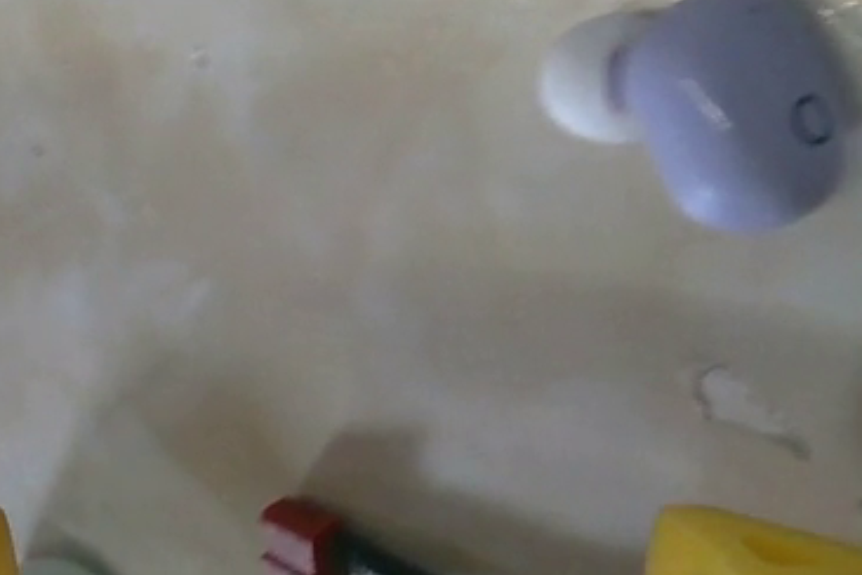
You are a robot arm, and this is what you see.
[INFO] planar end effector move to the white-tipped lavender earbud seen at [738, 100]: 0.033m to the right / 0.047m up
